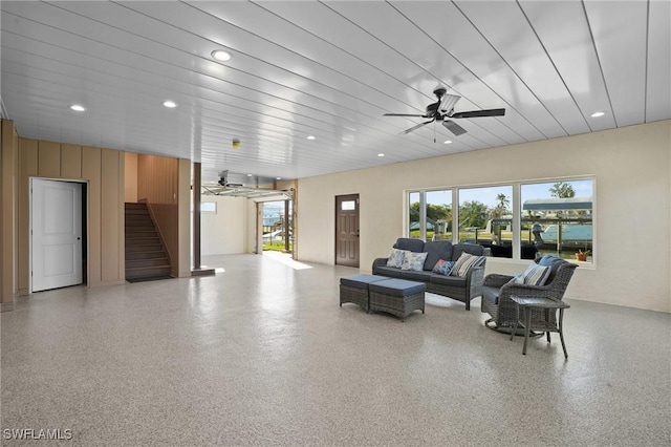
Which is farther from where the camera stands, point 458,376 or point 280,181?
point 280,181

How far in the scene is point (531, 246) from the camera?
611cm

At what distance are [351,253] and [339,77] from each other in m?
6.40

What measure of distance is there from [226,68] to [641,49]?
143 inches

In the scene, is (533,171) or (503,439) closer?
(503,439)

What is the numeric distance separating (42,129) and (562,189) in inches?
333

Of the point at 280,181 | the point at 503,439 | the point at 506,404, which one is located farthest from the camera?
the point at 280,181

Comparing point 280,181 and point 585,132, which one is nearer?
point 585,132

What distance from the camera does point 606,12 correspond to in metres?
2.35

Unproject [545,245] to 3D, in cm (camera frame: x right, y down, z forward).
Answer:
(373, 38, 595)

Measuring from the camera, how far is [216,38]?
266cm

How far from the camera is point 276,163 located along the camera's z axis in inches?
316

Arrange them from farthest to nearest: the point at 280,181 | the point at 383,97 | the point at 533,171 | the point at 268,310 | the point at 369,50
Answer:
the point at 280,181 → the point at 533,171 → the point at 268,310 → the point at 383,97 → the point at 369,50

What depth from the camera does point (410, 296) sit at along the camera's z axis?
4355mm

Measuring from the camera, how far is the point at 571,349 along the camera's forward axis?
3.39 meters

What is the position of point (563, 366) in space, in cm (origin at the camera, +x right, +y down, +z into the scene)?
(204, 128, 300)

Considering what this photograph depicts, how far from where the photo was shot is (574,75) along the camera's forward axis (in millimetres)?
3307

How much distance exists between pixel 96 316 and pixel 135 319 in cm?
61

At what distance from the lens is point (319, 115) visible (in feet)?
14.9

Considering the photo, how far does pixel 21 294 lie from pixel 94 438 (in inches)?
206

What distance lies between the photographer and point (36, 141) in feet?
19.0

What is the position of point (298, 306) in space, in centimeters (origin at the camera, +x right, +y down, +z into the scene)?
(-56, 124, 501)

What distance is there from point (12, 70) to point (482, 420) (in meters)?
4.95
